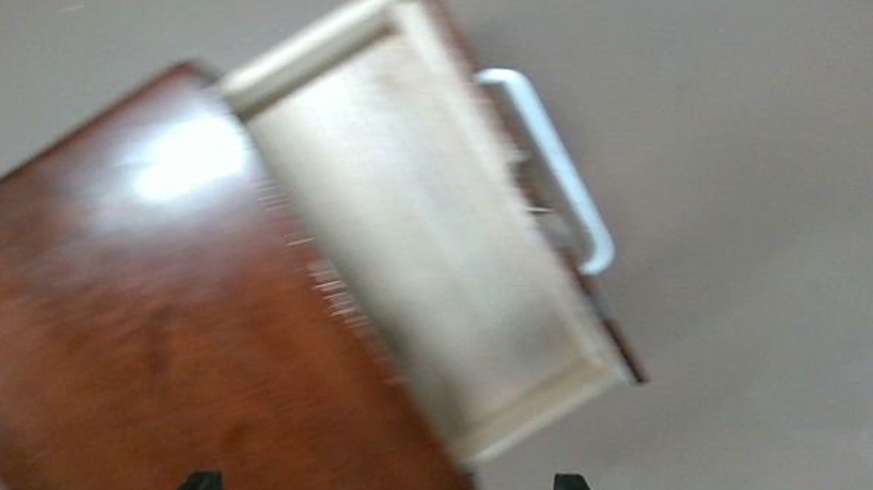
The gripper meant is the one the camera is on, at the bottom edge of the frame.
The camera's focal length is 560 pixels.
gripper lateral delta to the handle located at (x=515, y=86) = Right by 3in
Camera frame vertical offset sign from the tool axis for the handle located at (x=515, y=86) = Up
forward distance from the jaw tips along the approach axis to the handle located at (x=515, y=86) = 10in
